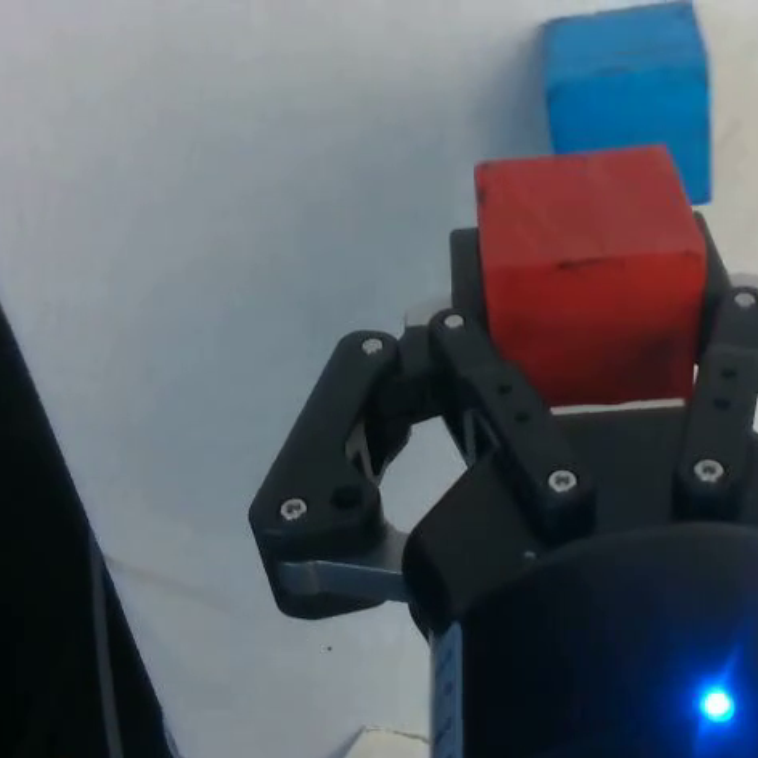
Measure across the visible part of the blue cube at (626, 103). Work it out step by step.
Actual span ≈ 4.9 cm
Endpoints: (547, 105), (710, 102)
Span in pixels = sqrt((710 - 547)^2 + (105 - 102)^2) = 163 px
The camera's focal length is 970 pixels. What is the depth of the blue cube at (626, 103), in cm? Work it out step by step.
Depth = focal length * actual span / span in pixels = 970 * 4.9 / 163 = 29.2 cm
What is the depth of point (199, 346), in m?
0.443
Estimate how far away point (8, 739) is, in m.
0.963
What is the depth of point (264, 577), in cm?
55.2
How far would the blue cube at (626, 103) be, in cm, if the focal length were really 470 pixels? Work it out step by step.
Depth = focal length * actual span / span in pixels = 470 * 4.9 / 163 = 14.1 cm
